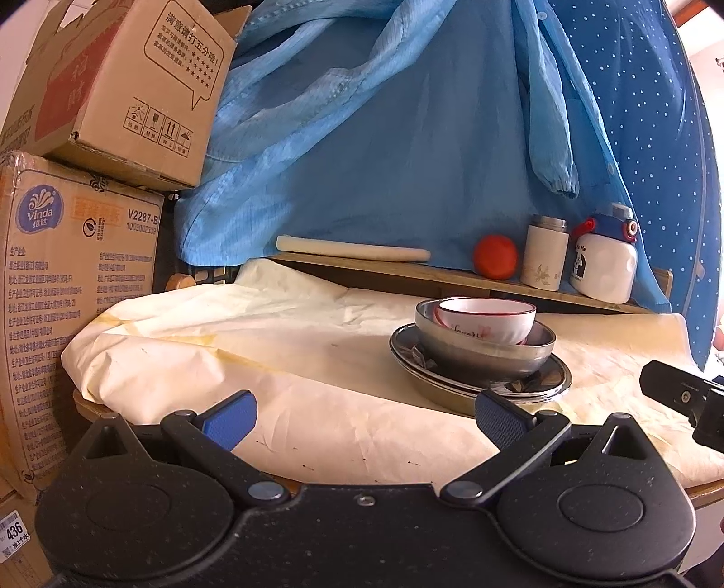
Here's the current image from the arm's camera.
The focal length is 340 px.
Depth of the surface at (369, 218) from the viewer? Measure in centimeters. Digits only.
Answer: 53.6
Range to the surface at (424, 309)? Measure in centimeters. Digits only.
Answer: 28.9
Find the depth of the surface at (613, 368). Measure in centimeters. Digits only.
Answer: 33.9
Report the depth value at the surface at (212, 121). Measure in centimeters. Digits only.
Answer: 30.0
